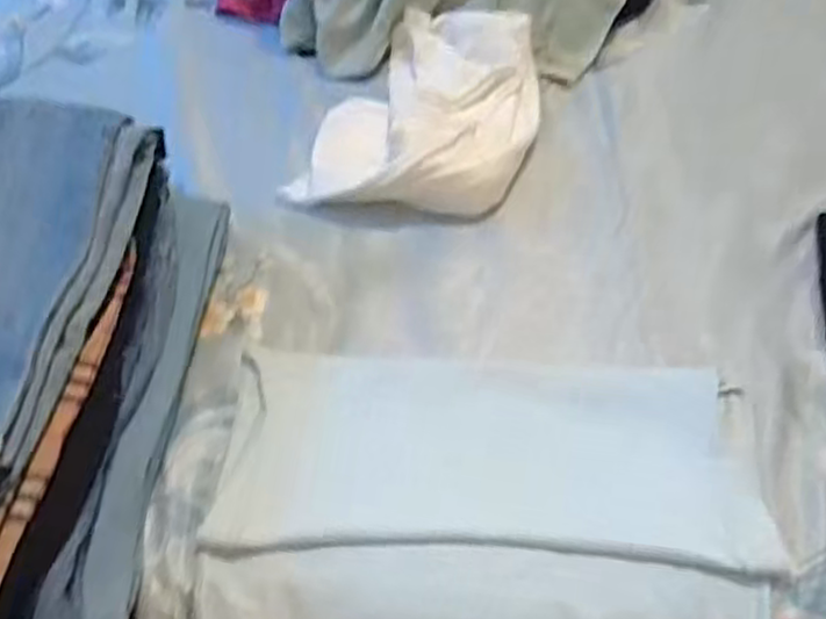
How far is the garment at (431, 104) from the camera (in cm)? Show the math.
Endpoints: (282, 195), (528, 20)
Real size ≈ 30.6 cm
Apparent size = √((528 - 282)² + (195 - 20)²) = 302 px
Focal length ≈ 810 px
Depth = focal length × real size / apparent size = 810 × 30.6 / 302 = 82.1 cm
